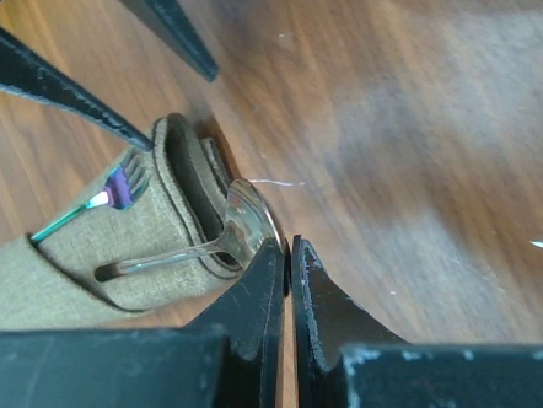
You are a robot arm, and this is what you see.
the case at (63, 263) camera distance: 300 millimeters.
the spoon bowl at (238, 223) depth (from camera): 162 millimeters.
estimated depth of the spot at (46, 372): 33 millimeters.
farther-by the spot at (132, 197) vs the spot at (516, 82): 95 millimeters.
depth at the fork at (109, 191): 268 millimeters.
dist the spot at (412, 368) to the fork at (109, 191): 255 millimeters.
front-most of the spot at (412, 368), the spot at (172, 82): The spot at (412, 368).
closer to camera (the spot at (222, 107) vs the spot at (327, 9)): The spot at (327, 9).
